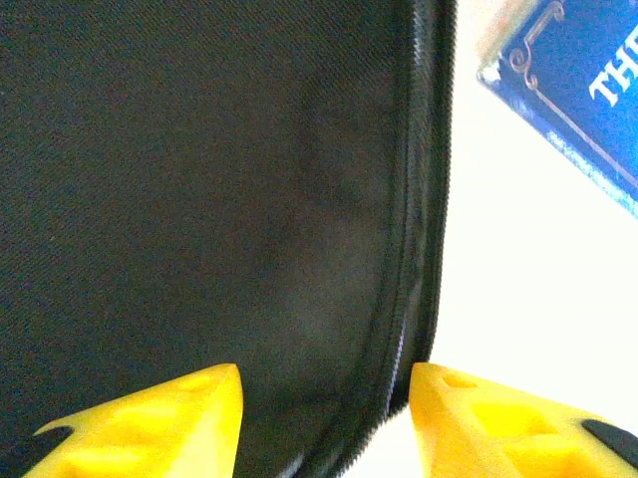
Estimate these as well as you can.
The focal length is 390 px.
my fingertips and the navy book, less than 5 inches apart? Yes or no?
no

